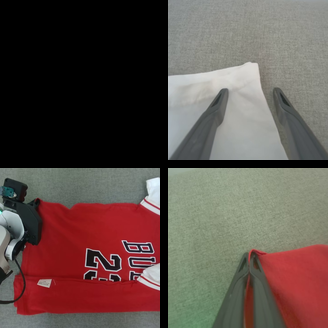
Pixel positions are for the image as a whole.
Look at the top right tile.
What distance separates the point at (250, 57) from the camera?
Roughly 111 millimetres from the viewpoint.
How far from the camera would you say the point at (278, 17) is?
Approximately 130 millimetres.
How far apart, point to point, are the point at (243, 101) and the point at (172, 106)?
~62 millimetres
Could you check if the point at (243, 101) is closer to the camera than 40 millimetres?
no
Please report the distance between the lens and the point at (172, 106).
Depth: 100 millimetres.
